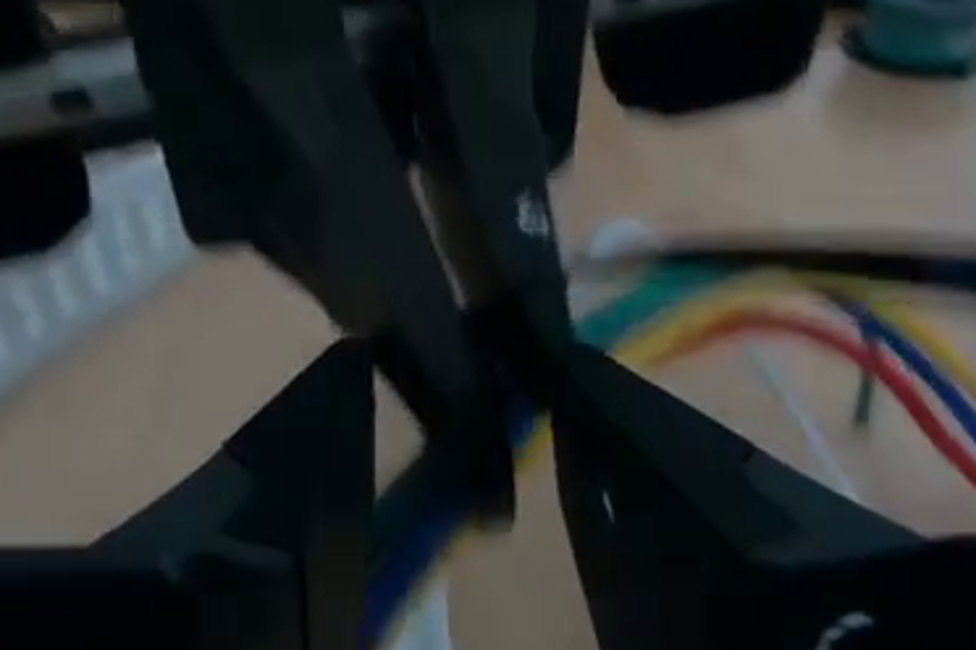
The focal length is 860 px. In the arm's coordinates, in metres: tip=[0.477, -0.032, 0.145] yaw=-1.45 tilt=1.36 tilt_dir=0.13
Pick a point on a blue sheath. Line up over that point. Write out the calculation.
Blue sheath: pixel (418, 533)
Where the gripper would land: (450, 404)
Error right in the picture ≈ -0.006 m
Error up in the picture ≈ -0.012 m
Picture right, in the arm's axes = (cos(yaw), sin(yaw)) = (cos(-1.45), sin(-1.45)) = (0.121, -0.993)
Picture up, in the arm's axes = (-sin(yaw), cos(yaw)) = (0.993, 0.121)
Move = error right · picture right + error up · picture up = -0.006 · (0.121, -0.993) + (-0.012) · (0.993, 0.121) = (-0.013, 0.005) m
Goal = tip + move = (0.477, -0.032) + (-0.013, 0.005) = (0.464, -0.027) m
Length of the move = √((-0.013)² + 0.005²) = 0.014 m
Lined up before moving (within 0.02 m)? 0.014 < 0.02, so yes
